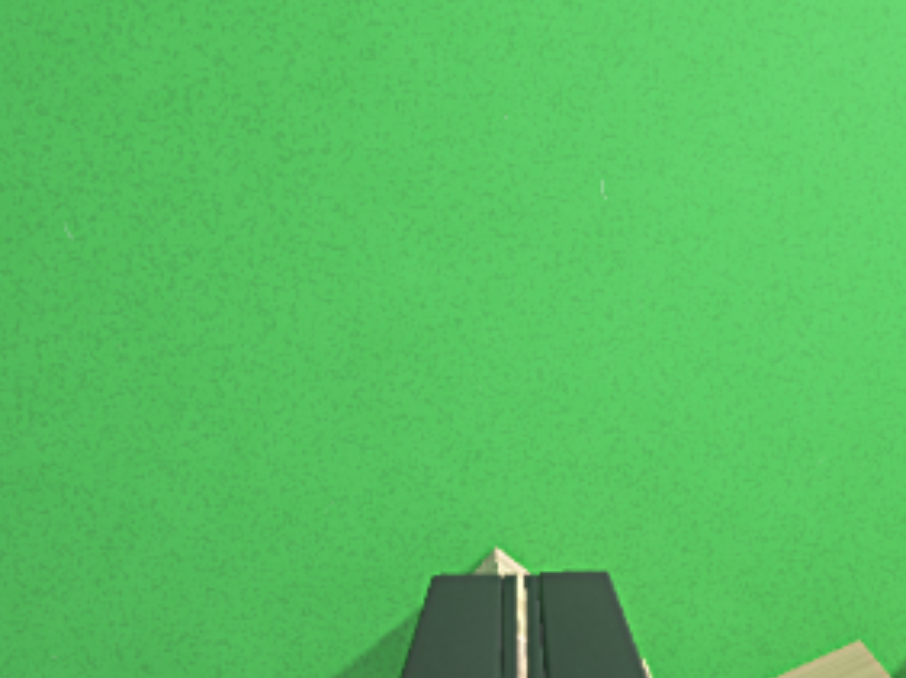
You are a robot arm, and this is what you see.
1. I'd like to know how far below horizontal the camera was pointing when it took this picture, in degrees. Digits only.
79
